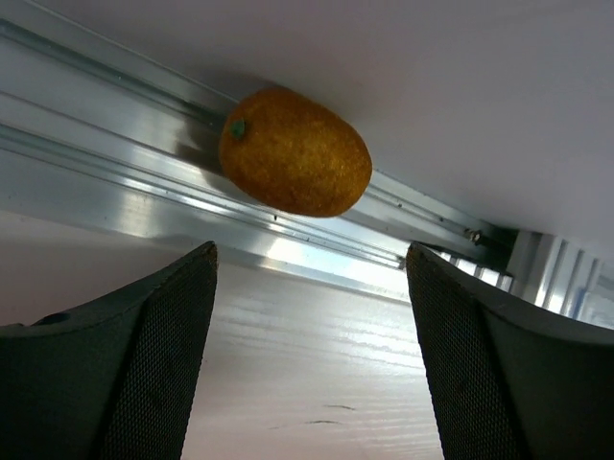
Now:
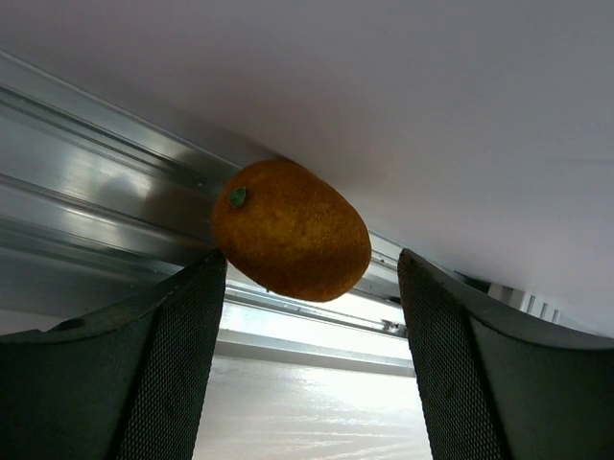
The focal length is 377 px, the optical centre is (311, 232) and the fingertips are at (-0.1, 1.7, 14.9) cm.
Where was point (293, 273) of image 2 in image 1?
[299, 189]
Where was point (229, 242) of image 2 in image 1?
[237, 170]
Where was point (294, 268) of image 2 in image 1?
[299, 185]
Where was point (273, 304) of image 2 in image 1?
[283, 231]
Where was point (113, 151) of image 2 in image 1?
[135, 94]
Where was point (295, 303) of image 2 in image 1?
[304, 229]
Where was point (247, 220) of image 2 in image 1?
[250, 148]
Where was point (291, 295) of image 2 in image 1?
[300, 212]
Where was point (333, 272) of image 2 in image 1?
[336, 184]
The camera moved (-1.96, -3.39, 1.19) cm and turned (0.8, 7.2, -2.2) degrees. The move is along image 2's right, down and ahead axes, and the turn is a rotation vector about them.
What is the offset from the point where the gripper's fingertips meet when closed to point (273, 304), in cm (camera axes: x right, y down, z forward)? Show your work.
In image 1: (283, 231)
Lens distortion: small
Without the rotation = (283, 231) rotated by (-0.8, -7.2, 2.2) degrees = (235, 234)
Shift in y = 234 - 304 = -70 px
Pixels from centre = 234 - 232 = 2 px
Depth = (focal length · move down - pixels from centre · move ahead) / shift = (377 · (-3.39) - 2 · 1.19) / (-70) = (-1278.03 - 2.38) / (-70) = -1280.41 / (-70) = 18.3 cm
Right of the camera = (x - centre x) · depth / focal length = (273 - 311) · 18.3 / 377 = -1.8 cm
Down from the camera = (y - centre y) · depth / focal length = (304 - 232) · 18.3 / 377 = 3.5 cm
From the fingertips = (right, down, depth) - fingertips = (-1.8, 3.5, 18.3) - (-0.1, 1.7, 14.9) = (-1.7, 1.8, 3.4) cm
If I closed now, would that point be between the fingertips? no
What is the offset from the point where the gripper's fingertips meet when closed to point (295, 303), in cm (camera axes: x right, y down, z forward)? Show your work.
In image 1: (304, 229)
Lens distortion: small
Without the rotation = (304, 229) rotated by (-0.8, -7.2, 2.2) degrees = (256, 233)
Shift in y = 233 - 303 = -70 px
Pixels from centre = 233 - 232 = 1 px
Depth = (focal length · move down - pixels from centre · move ahead) / shift = (377 · (-3.39) - 1 · 1.19) / (-70) = (-1278.03 - 1.19) / (-70) = -1279.22 / (-70) = 18.3 cm
Right of the camera = (x - centre x) · depth / focal length = (295 - 311) · 18.3 / 377 = -0.8 cm
Down from the camera = (y - centre y) · depth / focal length = (303 - 232) · 18.3 / 377 = 3.4 cm
From the fingertips = (right, down, depth) - fingertips = (-0.8, 3.4, 18.3) - (-0.1, 1.7, 14.9) = (-0.7, 1.7, 3.4) cm
If I closed now, would that point be between the fingertips? no
